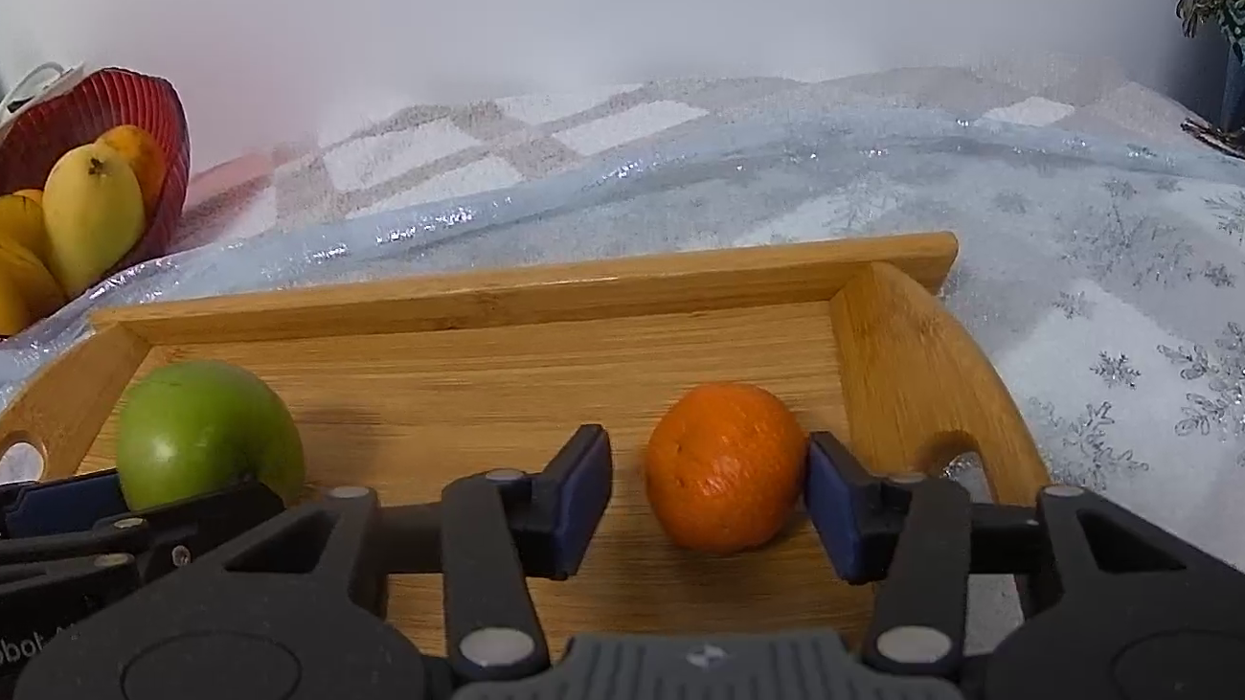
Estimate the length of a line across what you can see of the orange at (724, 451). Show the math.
Physical span ≈ 4.0 cm
Edges: (714, 553), (732, 382)
Span in the image = √((732 − 714)² + (553 − 382)²) = 172 px
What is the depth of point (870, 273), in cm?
21.9
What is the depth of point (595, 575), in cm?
16.3
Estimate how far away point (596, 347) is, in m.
0.228
